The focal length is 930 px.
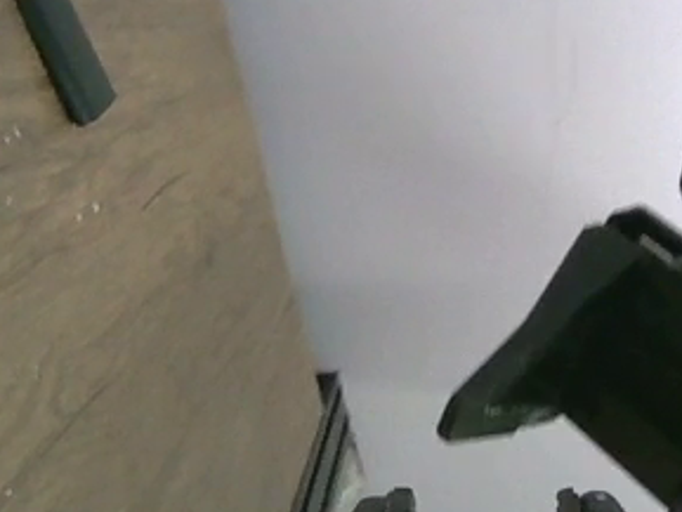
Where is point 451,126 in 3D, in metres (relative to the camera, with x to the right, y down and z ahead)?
(0.092, -0.107, 0.751)

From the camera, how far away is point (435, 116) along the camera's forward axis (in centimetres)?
75.0

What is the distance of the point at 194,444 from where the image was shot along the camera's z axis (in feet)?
1.678

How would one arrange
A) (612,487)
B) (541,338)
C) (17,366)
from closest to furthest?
(541,338) → (17,366) → (612,487)

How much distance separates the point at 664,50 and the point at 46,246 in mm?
511

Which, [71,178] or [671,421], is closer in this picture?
[671,421]

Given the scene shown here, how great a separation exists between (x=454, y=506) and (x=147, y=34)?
545 millimetres

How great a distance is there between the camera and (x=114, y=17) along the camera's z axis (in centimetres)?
49.8

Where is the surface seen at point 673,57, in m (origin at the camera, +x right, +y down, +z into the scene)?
(0.265, -0.159, 0.704)

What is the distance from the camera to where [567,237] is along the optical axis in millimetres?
775

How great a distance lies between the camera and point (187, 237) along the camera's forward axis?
0.551 metres

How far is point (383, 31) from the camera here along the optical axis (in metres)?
0.730

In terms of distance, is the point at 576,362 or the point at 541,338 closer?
the point at 541,338

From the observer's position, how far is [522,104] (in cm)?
73.7

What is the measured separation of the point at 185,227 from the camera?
0.549 meters

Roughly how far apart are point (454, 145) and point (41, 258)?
0.433 metres

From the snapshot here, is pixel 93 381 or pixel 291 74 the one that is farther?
pixel 291 74

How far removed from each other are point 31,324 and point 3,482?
6.2 cm

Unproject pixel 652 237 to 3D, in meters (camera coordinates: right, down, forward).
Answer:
(0.097, -0.006, 0.278)

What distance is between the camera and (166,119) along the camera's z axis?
1.793 ft

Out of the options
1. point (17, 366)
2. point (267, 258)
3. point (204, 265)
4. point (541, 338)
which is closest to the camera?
point (541, 338)

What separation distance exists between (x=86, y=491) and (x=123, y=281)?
105 mm

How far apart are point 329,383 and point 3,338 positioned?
488 mm
